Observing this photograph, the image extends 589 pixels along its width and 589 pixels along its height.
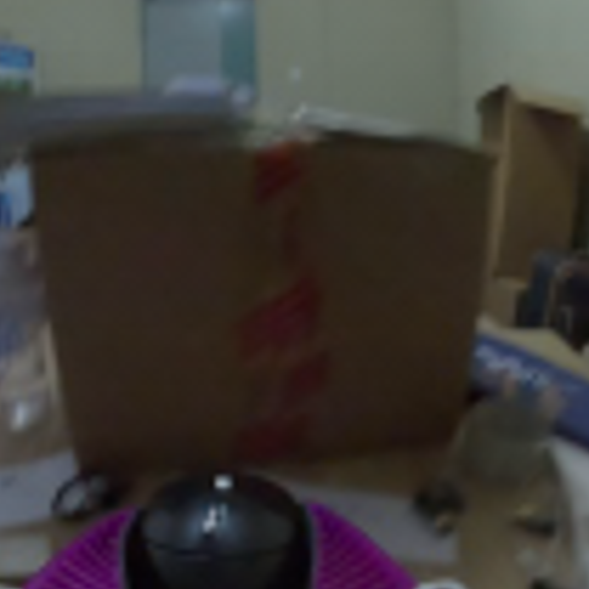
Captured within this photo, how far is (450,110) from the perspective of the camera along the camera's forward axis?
364.7cm

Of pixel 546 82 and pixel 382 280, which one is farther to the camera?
pixel 546 82

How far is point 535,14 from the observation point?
2238 mm

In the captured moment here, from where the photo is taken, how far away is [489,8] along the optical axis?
278.2 centimetres

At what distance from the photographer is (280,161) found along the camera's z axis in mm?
387

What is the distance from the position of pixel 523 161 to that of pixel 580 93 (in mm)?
631

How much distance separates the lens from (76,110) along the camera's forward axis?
1.204ft

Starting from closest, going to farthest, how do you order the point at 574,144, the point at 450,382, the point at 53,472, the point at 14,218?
the point at 53,472 → the point at 450,382 → the point at 574,144 → the point at 14,218

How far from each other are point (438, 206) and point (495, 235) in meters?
1.81

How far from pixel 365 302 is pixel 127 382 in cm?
22.4

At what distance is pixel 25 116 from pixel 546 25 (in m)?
2.79

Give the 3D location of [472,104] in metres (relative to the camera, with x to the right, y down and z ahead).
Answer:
(1.368, -1.398, 3.325)

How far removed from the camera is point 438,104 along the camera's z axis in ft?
11.90

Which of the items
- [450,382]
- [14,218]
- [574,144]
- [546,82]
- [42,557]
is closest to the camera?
[42,557]

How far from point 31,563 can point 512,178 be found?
2093 millimetres

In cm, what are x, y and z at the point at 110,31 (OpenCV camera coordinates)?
(-132.8, -207.3, 325.5)

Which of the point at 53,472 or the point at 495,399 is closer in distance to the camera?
the point at 53,472

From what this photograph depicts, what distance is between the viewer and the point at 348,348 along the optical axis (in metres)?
0.45

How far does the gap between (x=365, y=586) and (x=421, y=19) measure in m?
4.14

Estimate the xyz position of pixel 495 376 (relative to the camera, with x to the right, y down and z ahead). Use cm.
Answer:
(27.1, 10.3, 61.4)

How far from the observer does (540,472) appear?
464mm

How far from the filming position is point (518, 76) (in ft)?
8.48
